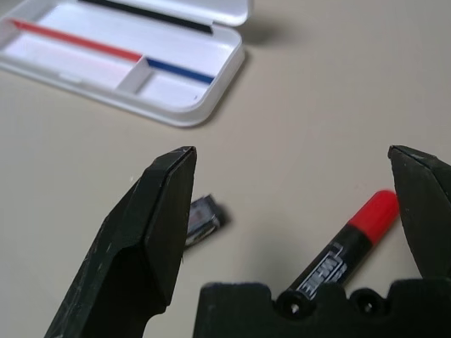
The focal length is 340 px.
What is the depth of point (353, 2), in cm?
28.9
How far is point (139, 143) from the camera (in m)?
0.215
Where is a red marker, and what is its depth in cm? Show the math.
Position in the image: (352, 245)
Edge pixels: (335, 235), (362, 260)
Span in the image = √((362 − 335)² + (260 − 235)²) = 37 px
Actual span ≈ 1.7 cm
Depth = focal length × actual span / span in the image = 340 × 1.7 / 37 = 15.6 cm
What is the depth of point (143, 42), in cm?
26.0
